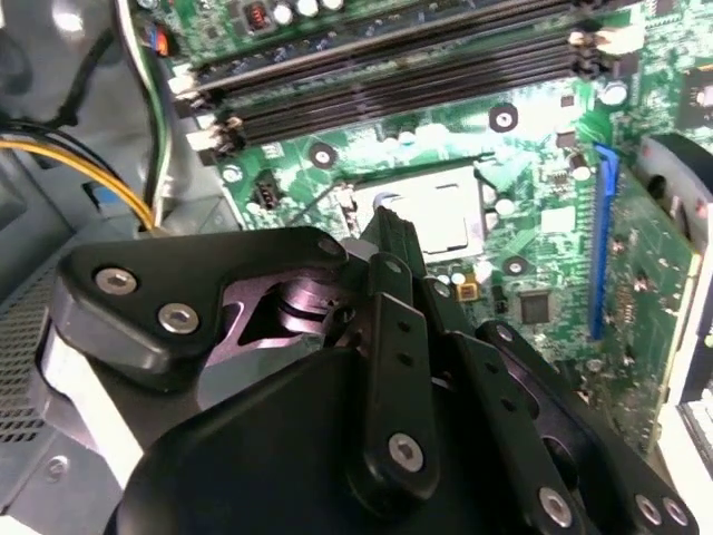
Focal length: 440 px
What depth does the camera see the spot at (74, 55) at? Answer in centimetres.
18.6

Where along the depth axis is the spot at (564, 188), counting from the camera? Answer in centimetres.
18.6

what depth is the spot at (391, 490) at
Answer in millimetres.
59

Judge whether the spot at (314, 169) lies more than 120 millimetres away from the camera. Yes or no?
Yes.

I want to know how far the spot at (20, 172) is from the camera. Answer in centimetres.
22.4

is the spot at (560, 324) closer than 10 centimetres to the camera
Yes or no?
No.

